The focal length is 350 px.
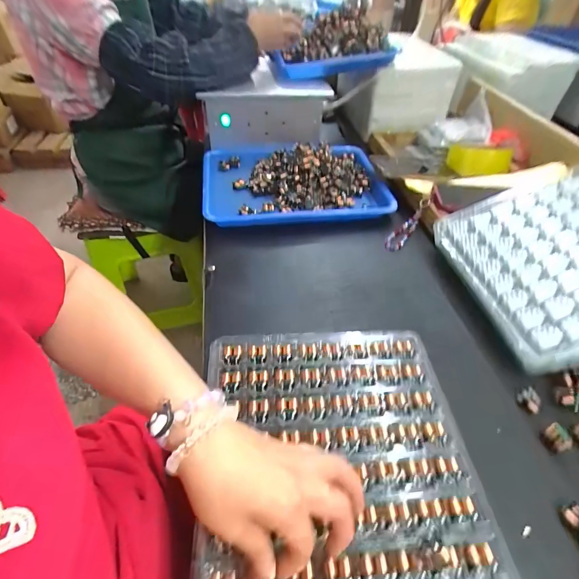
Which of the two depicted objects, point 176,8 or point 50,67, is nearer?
point 50,67

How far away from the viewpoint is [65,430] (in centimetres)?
19.2

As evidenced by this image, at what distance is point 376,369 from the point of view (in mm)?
372

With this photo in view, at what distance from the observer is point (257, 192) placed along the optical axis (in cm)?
64.2

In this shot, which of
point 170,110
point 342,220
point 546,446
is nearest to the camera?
point 546,446

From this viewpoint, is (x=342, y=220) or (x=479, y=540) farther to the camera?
(x=342, y=220)

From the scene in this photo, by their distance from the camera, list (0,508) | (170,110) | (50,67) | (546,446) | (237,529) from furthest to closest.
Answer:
(170,110) → (50,67) → (546,446) → (237,529) → (0,508)

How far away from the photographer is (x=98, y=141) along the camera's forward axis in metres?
0.822

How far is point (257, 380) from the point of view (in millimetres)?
355

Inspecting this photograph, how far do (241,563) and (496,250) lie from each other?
45.8 cm

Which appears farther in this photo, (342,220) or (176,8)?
(176,8)

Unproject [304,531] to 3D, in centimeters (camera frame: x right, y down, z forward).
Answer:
(0.9, 15.3, 21.8)

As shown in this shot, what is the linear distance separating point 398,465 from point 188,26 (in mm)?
1062

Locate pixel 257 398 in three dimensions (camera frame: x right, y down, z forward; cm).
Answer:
(-3.1, 10.9, 34.3)

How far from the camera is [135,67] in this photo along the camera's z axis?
615 mm

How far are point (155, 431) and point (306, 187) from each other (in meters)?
0.507

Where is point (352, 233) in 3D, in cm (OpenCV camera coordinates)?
(10.3, -9.3, 57.2)

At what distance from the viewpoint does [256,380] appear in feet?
1.165

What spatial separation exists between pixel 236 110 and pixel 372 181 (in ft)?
0.999

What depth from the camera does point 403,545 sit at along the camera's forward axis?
267 millimetres

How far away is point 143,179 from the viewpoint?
84.6cm

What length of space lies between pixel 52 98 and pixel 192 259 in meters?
0.484

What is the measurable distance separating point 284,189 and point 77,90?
484 millimetres
